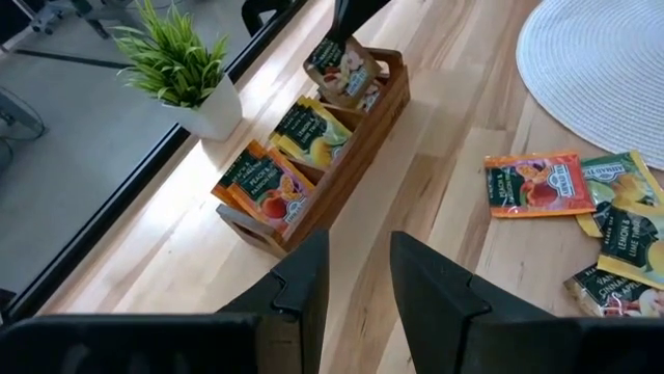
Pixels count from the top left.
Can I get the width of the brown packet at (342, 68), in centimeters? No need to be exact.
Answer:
I'd put it at 7 cm.
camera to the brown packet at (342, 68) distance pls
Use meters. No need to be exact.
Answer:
Estimated at 0.34 m.
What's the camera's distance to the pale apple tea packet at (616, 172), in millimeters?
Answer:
277 mm from the camera.
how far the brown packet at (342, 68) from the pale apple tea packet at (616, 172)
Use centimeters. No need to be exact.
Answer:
My estimate is 26 cm.
